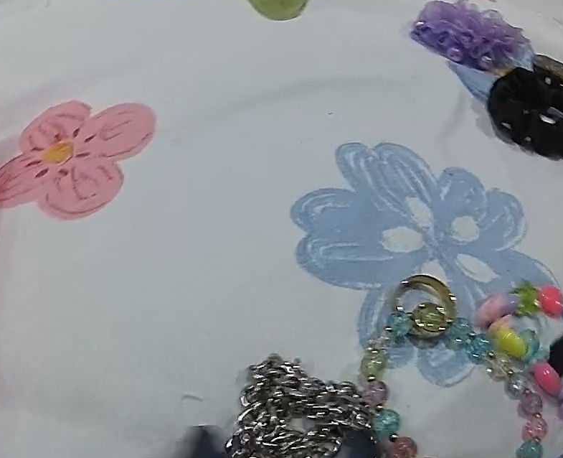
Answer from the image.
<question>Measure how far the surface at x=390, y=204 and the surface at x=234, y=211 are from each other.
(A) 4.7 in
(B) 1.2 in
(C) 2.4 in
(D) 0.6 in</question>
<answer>(C) 2.4 in</answer>
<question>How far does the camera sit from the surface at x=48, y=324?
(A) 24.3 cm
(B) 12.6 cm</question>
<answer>(B) 12.6 cm</answer>
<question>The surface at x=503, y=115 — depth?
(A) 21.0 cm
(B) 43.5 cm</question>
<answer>(A) 21.0 cm</answer>
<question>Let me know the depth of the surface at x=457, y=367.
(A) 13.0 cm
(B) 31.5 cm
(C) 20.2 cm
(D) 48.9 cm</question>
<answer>(A) 13.0 cm</answer>
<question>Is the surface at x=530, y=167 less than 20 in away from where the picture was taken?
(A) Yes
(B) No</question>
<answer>(A) Yes</answer>
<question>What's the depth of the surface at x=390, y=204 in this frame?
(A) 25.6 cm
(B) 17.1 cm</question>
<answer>(B) 17.1 cm</answer>
